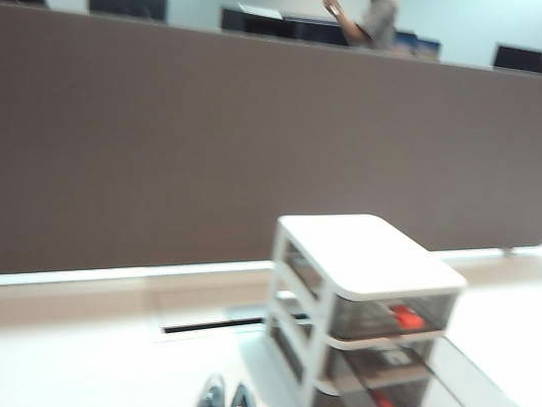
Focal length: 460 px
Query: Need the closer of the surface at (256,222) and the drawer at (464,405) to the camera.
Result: The drawer at (464,405)
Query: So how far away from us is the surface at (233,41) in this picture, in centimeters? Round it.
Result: 54 centimeters
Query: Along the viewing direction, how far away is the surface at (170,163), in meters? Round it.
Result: 0.58 meters
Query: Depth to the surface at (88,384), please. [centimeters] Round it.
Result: 45 centimeters
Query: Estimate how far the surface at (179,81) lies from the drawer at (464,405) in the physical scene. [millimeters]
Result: 449 millimeters
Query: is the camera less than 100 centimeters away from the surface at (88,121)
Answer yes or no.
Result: Yes
